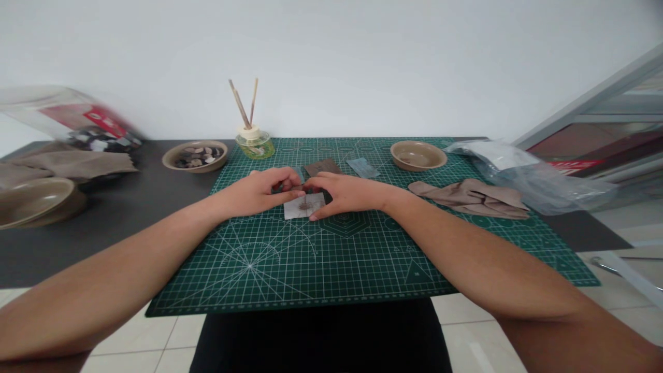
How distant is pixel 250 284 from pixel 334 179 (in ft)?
0.713

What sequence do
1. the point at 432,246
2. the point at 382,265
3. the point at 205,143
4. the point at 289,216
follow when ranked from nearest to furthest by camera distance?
the point at 432,246, the point at 382,265, the point at 289,216, the point at 205,143

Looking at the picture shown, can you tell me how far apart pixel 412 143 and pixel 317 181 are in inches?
9.53

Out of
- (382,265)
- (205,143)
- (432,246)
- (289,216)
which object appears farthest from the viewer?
(205,143)

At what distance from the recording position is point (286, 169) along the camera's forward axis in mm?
246

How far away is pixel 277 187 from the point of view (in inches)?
11.06

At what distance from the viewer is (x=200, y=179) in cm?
34.9

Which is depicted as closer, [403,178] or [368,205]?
[368,205]

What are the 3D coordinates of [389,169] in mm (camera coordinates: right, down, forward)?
(138, -53, 364)

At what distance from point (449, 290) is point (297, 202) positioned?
0.277 meters

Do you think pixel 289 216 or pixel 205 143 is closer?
pixel 289 216

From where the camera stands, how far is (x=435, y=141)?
0.444m

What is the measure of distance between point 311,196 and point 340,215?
0.234 ft

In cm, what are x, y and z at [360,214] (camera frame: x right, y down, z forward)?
(5.5, 6.4, 28.0)

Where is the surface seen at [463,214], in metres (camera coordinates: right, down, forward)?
(0.236, 0.065, 0.283)

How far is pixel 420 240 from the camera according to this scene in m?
0.210

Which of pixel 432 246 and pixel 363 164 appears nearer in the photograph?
pixel 432 246

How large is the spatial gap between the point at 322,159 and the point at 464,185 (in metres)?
0.299

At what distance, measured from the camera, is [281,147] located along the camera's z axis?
1.331ft

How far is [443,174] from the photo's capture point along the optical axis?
1.169 feet

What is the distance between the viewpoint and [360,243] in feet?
0.814

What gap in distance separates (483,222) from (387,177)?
0.620 feet

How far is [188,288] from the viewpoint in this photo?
20.6cm
